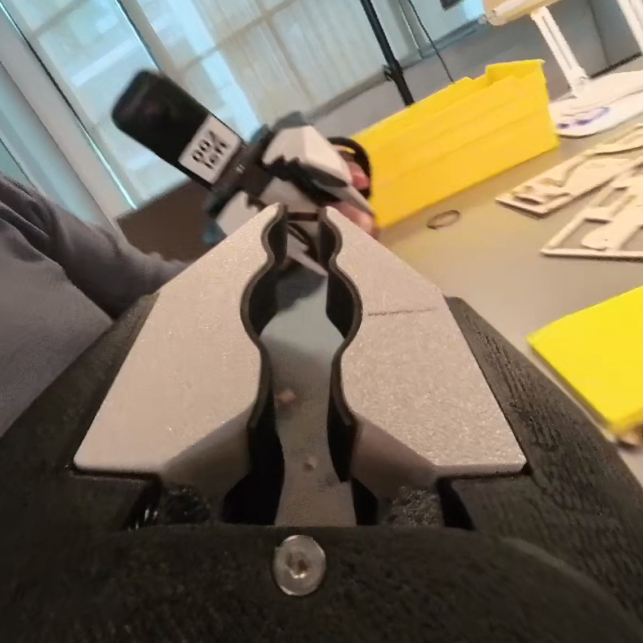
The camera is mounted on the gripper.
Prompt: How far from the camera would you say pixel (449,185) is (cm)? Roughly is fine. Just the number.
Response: 55

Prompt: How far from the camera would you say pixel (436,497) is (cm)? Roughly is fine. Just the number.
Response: 7

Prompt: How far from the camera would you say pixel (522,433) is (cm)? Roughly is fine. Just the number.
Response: 7

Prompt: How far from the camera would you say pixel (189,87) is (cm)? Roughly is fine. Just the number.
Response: 281

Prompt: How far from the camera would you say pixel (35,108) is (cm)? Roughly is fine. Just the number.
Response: 286

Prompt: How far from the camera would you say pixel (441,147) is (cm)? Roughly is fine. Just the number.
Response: 52

